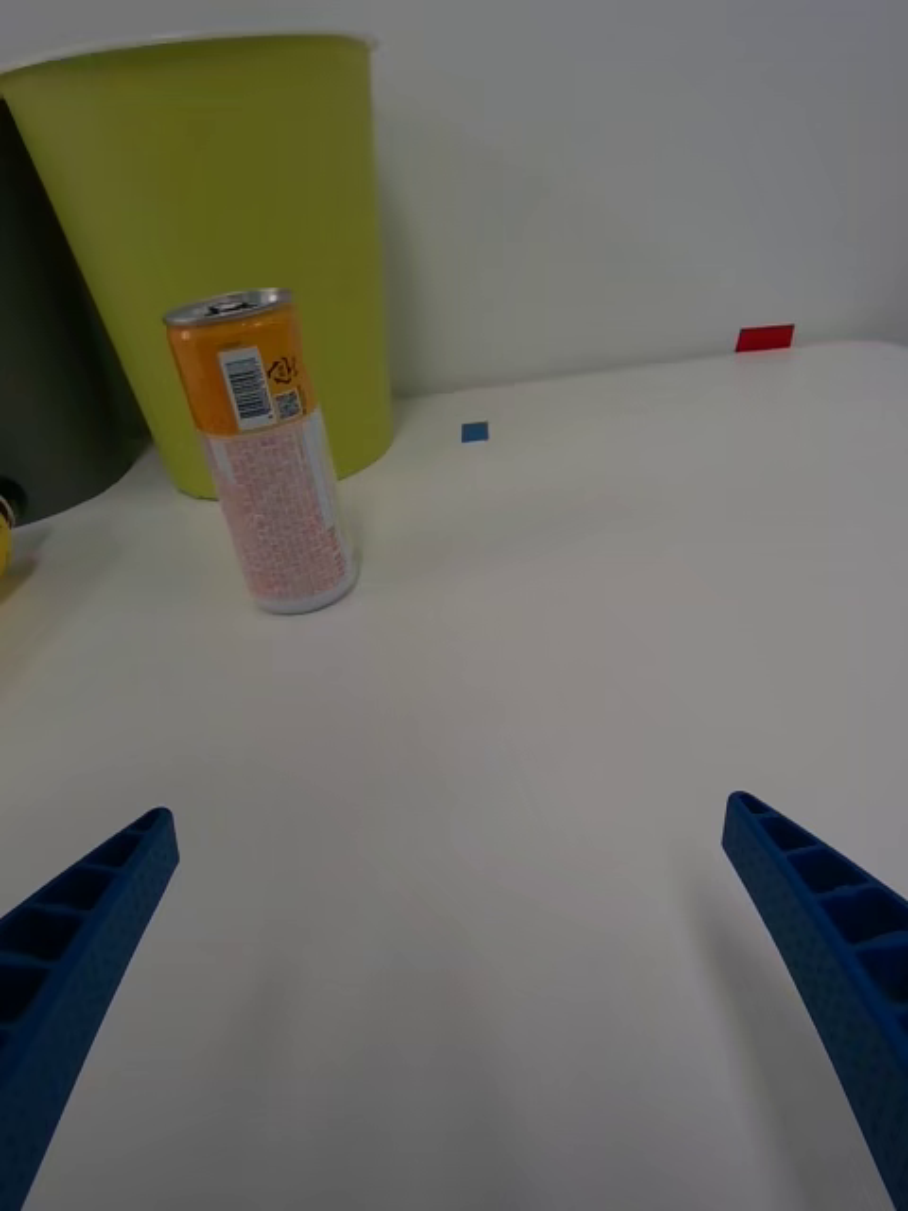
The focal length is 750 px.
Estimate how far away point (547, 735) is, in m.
0.26
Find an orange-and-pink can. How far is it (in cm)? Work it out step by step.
Location: (261, 451)
Opposite edges: (210, 469), (326, 436)
Size in pixels = sqrt((326 - 210)**2 + (469 - 436)**2) = 121 px
Actual size ~ 5.0 cm
Depth = focal length * actual size / size in pixels = 750 * 5.0 / 121 = 31.0 cm
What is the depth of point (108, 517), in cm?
47.5
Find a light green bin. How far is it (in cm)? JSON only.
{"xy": [227, 207], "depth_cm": 36.8}
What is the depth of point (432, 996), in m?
0.18
